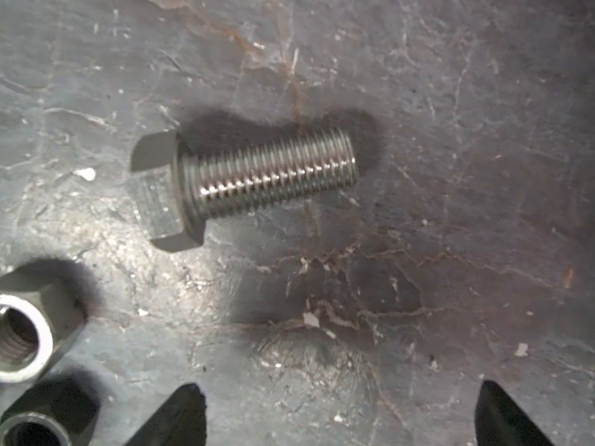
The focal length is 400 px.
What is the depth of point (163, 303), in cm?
11.2
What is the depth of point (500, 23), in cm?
10.3
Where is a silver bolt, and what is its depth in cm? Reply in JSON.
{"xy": [251, 180], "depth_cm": 9.2}
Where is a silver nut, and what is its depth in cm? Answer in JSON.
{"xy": [4, 338], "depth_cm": 10.3}
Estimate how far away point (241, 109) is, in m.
0.104
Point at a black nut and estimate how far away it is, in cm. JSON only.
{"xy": [33, 438], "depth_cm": 11.0}
